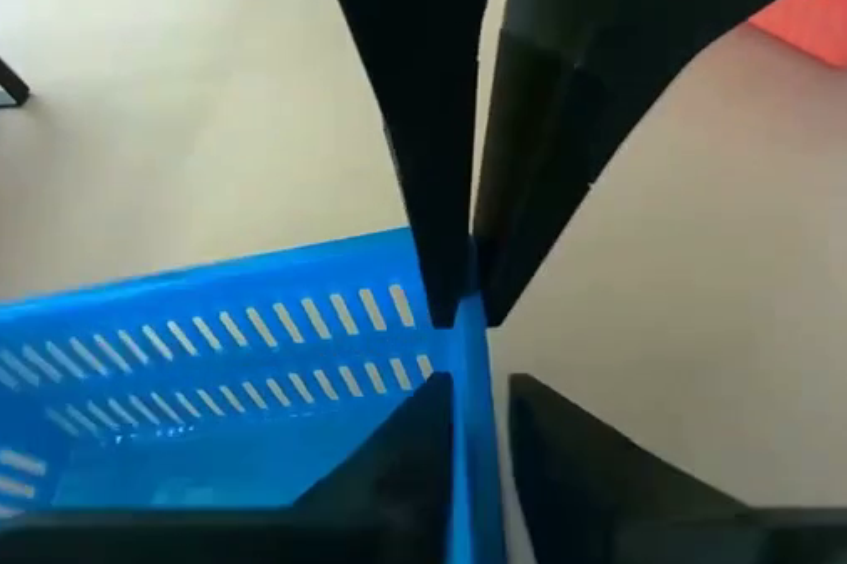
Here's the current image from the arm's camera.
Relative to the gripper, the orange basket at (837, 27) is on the right.
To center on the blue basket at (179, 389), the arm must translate left.
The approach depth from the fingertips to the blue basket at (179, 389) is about 35 millimetres.
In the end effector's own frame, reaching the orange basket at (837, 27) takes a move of 135 millimetres to the right, 82 millimetres up and 118 millimetres forward.
